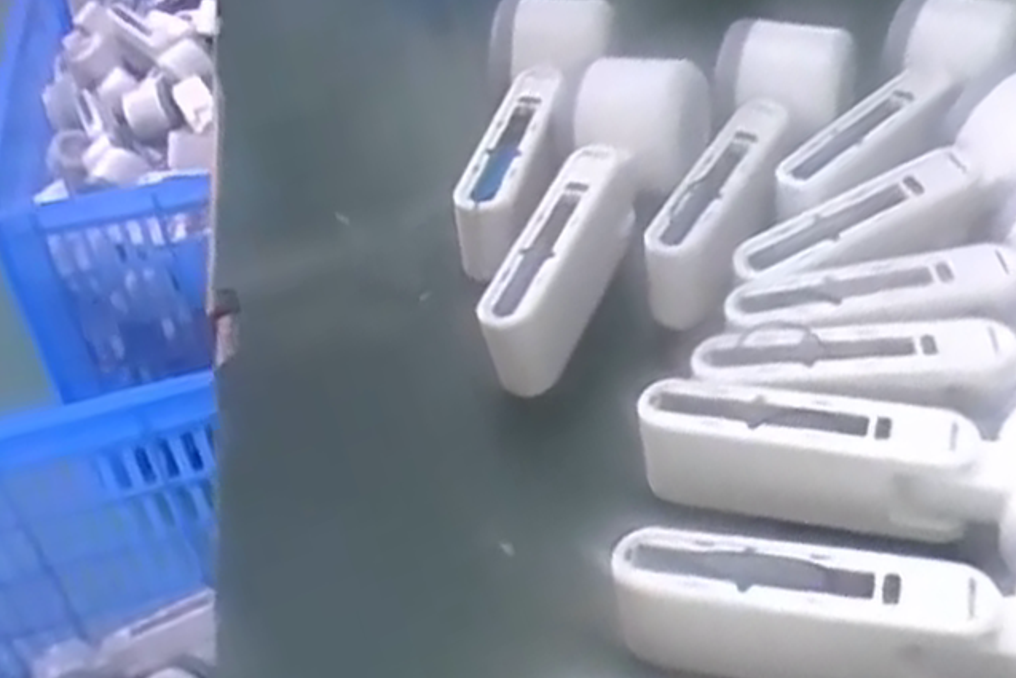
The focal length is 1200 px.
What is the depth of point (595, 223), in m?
0.439
